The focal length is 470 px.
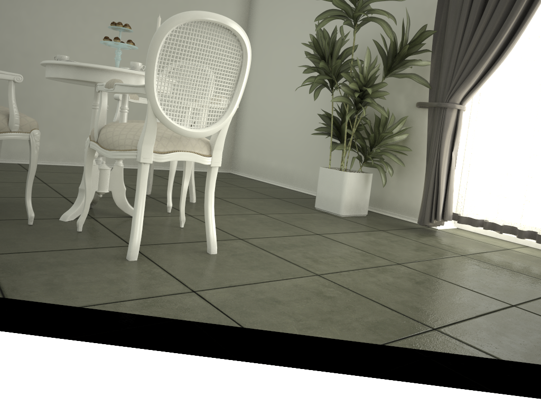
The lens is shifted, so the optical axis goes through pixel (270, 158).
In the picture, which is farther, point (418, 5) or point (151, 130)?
point (418, 5)

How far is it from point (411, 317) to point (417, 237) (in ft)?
5.24

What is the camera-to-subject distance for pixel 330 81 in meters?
3.96

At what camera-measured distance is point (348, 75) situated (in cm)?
350

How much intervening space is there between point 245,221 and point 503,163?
183cm

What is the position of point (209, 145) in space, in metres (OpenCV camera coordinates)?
(-0.28, -0.06, 2.16)

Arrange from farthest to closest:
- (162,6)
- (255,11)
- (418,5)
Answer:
(255,11), (162,6), (418,5)

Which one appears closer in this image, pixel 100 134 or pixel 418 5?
pixel 100 134

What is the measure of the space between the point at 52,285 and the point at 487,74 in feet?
9.44

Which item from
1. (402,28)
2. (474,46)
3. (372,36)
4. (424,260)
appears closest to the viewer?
(424,260)

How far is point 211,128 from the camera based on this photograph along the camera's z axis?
207 cm

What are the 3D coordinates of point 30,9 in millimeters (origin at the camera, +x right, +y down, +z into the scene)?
(-2267, -1415, 4414)

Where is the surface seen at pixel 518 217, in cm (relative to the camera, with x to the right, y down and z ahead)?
(167, 39, 314)

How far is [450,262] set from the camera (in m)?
2.59

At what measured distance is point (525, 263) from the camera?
9.15ft

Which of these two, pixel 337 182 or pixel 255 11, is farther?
pixel 255 11

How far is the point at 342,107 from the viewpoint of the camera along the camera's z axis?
4079 mm

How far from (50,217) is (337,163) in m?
2.74

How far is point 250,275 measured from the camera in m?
1.94

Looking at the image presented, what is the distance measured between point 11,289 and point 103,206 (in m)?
1.47

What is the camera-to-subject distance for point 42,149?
15.2ft

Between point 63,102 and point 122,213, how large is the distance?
2.37 metres

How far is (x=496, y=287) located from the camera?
221 cm
